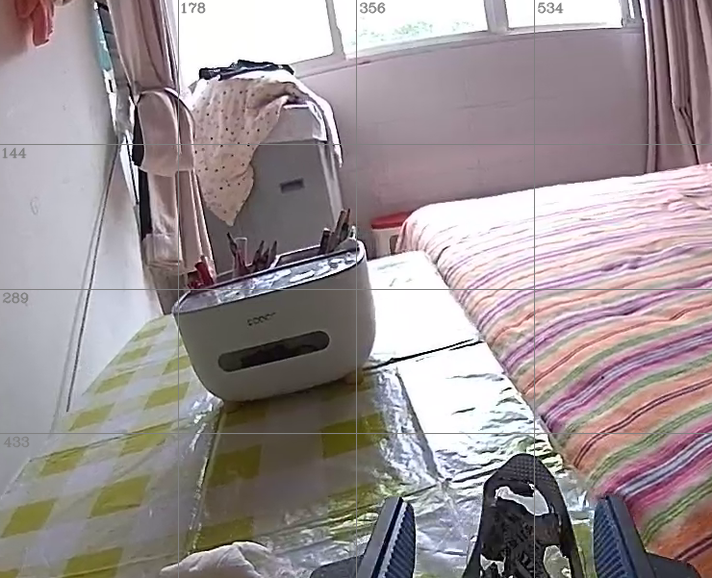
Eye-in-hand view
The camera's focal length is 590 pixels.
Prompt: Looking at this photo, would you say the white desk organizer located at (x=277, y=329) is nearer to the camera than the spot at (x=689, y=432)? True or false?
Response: False

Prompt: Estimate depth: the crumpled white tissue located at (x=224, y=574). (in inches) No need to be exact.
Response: Roughly 12 inches

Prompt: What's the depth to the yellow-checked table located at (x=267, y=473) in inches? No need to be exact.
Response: Roughly 18 inches

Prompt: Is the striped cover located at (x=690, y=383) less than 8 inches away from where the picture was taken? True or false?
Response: False

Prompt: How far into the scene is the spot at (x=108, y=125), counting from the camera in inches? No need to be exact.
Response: Roughly 62 inches

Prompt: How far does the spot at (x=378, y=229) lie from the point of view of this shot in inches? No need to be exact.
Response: Roughly 104 inches

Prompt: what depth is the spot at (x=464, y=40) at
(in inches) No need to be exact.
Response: Roughly 103 inches

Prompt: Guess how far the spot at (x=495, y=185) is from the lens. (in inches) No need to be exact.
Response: Roughly 109 inches

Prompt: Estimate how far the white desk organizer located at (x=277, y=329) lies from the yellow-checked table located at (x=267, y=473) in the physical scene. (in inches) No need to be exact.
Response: Roughly 6 inches

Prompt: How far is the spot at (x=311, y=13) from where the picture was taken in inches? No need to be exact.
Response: Roughly 102 inches

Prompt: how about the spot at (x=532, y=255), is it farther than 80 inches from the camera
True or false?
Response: False

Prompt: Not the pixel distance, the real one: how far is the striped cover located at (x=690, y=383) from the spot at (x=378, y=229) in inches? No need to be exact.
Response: Roughly 90 inches

